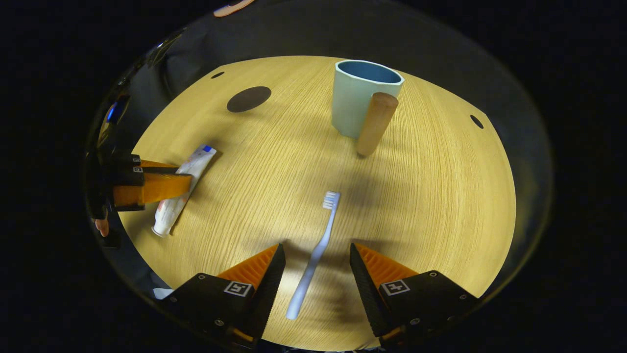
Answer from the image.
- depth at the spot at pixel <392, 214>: 17.8 cm
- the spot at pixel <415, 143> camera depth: 21.7 cm
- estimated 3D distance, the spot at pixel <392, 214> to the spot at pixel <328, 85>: 31.1 cm
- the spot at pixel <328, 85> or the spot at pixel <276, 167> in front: The spot at pixel <276, 167>
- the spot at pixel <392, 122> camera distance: 23.4 cm
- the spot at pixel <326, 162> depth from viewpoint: 21.1 cm
